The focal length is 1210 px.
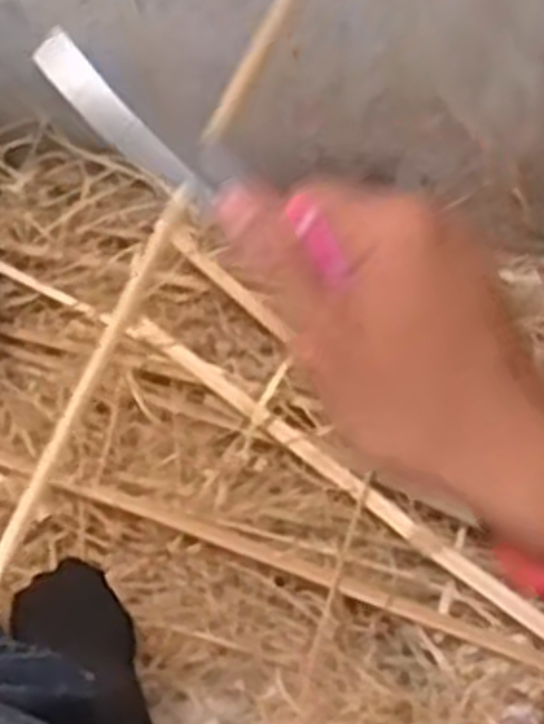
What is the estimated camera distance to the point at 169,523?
999mm

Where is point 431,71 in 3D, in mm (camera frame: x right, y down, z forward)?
(140, -254, 1113)

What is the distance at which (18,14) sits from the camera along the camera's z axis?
3.996 ft

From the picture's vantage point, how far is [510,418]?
37.5 cm

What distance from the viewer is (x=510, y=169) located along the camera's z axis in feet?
3.781

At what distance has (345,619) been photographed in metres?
0.957

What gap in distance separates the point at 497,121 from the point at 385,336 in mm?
818

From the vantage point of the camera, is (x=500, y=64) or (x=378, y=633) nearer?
(x=378, y=633)

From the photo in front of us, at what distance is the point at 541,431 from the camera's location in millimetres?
377

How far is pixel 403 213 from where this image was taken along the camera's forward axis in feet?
1.263

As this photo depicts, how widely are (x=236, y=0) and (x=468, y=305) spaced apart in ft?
2.674

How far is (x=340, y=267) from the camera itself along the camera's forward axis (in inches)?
15.97

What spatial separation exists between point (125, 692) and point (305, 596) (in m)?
0.241

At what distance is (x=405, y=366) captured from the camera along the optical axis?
372 mm

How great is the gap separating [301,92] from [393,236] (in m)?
0.810

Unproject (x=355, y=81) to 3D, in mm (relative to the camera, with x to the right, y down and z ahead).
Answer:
(74, -252, 1138)

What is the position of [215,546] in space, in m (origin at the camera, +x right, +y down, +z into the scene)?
(-0.047, 0.154, 0.994)

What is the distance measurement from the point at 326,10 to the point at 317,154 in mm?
148

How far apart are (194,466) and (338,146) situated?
34.9 centimetres

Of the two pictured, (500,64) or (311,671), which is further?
(500,64)
